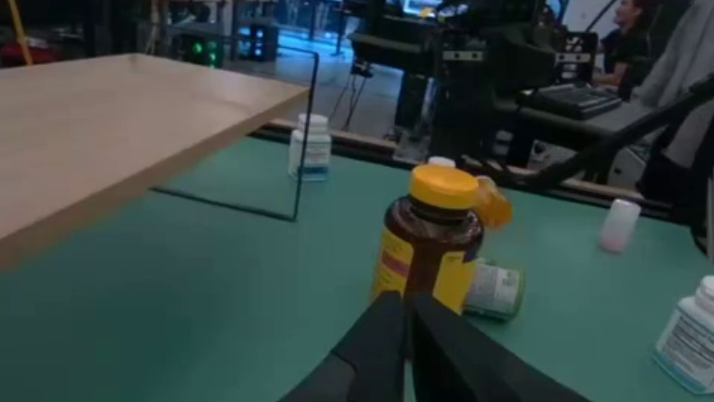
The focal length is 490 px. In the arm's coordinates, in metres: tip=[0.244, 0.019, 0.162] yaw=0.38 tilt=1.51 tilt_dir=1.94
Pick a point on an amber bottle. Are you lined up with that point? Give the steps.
Amber bottle: at (434, 242)
Going straight down, the gripper lands: below the image
Gap right in the image: about 0.045 m
Gap up in the image: about 0.194 m
Image right, in the arm's axes = (cos(yaw), sin(yaw)) = (cos(0.38), sin(0.38)) = (0.929, 0.371)
Image up, in the arm's axes = (-sin(yaw), cos(yaw)) = (-0.371, 0.929)
Move = gap right * image right + gap up * image up = 0.045 * (0.929, 0.371) + 0.194 * (-0.371, 0.929) = (-0.030, 0.197) m
Target = tip + move = (0.244, 0.019) + (-0.030, 0.197) = (0.214, 0.216) m
Length of the move = sqrt((-0.030)^2 + 0.197^2) = 0.199 m
Lined up (within 0.02 m)? 0.199 >= 0.02, so no
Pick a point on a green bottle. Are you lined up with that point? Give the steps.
Green bottle: at (492, 290)
Going straight down, the gripper lands: below the image
Gap right in the image: about 0.116 m
Gap up in the image: about 0.256 m
Image right, in the arm's axes = (cos(yaw), sin(yaw)) = (cos(0.38), sin(0.38)) = (0.929, 0.371)
Image up, in the arm's axes = (-sin(yaw), cos(yaw)) = (-0.371, 0.929)
Move = gap right * image right + gap up * image up = 0.116 * (0.929, 0.371) + 0.256 * (-0.371, 0.929) = (0.013, 0.281) m
Target = tip + move = (0.244, 0.019) + (0.013, 0.281) = (0.257, 0.300) m
Length of the move = sqrt(0.013^2 + 0.281^2) = 0.281 m
Lined up (within 0.02 m)? 0.281 >= 0.02, so no
